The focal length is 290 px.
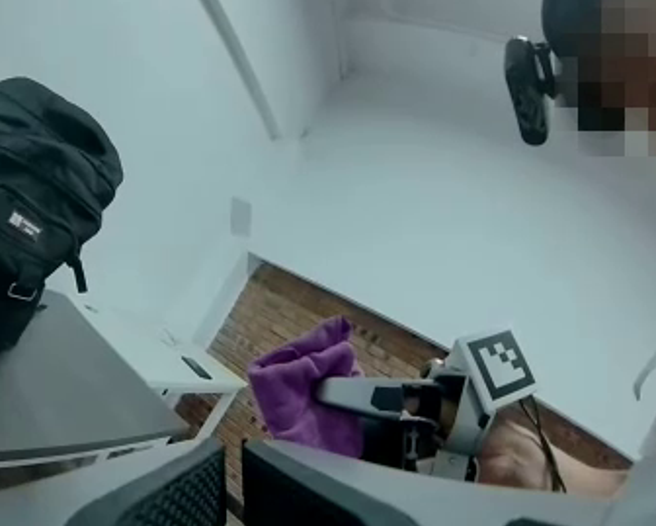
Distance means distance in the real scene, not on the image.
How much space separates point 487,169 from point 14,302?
7.256 ft

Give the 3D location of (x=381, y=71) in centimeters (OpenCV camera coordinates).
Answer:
(48.4, -147.3, 221.0)

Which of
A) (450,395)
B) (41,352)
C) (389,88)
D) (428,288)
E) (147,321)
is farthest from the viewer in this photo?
(389,88)

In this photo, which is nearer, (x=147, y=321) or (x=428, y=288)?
(x=147, y=321)

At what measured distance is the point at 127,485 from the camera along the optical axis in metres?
0.051

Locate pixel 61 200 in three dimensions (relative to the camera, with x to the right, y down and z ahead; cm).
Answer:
(-41.4, -11.7, 34.7)

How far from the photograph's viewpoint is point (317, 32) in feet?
5.636

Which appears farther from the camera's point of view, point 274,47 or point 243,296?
point 243,296

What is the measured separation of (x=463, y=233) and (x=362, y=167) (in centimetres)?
71.5

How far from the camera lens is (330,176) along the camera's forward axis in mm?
1899

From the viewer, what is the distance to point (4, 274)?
26.9 cm

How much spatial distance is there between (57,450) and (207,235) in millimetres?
1424

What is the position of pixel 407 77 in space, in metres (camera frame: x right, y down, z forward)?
(0.660, -1.392, 2.171)

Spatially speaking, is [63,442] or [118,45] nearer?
[63,442]

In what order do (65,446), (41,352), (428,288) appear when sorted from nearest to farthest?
(65,446), (41,352), (428,288)

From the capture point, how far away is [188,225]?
4.645ft

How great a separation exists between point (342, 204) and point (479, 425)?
5.467ft

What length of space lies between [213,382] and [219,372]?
0.675ft

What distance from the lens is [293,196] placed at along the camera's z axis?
1.872m

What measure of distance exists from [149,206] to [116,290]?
0.426 metres

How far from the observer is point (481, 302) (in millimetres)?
1515

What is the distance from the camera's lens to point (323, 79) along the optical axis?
6.548ft

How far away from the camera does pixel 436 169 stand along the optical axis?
1843 mm
